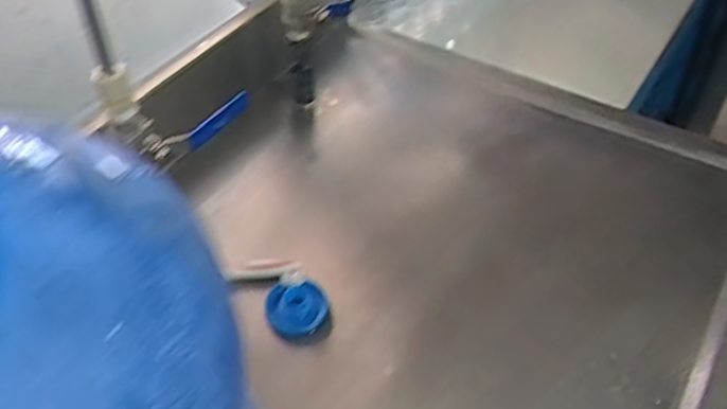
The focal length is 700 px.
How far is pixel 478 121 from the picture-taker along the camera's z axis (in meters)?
0.865

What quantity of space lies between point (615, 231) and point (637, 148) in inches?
4.75

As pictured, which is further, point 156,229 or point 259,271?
point 259,271

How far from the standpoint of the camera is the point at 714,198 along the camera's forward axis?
30.38 inches

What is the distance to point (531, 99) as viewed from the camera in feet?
2.734

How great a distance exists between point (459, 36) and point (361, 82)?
0.267 meters

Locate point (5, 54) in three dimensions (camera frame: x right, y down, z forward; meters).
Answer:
(-0.329, -0.138, 0.642)

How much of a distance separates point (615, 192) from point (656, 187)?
0.162 feet

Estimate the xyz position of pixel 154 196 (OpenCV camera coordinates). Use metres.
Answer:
(-0.079, -0.003, 0.263)

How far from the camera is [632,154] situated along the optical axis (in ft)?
2.622

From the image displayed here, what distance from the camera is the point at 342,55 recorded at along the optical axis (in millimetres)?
1038

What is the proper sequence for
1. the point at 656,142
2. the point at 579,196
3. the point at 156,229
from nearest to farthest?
1. the point at 156,229
2. the point at 656,142
3. the point at 579,196

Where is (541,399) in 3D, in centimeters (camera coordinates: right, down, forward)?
(16.7, 18.4, 65.6)

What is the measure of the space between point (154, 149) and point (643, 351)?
0.708m

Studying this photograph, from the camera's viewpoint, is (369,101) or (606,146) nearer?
(606,146)

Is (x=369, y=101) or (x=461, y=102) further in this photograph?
(x=369, y=101)

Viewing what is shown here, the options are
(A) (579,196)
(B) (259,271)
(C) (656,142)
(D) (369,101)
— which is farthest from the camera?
(D) (369,101)

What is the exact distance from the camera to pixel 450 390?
2.258 feet

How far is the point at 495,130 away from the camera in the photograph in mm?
858

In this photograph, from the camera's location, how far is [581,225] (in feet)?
2.885

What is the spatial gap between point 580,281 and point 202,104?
21.33 inches

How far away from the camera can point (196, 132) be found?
0.626 metres

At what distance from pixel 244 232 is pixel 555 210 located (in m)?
0.391
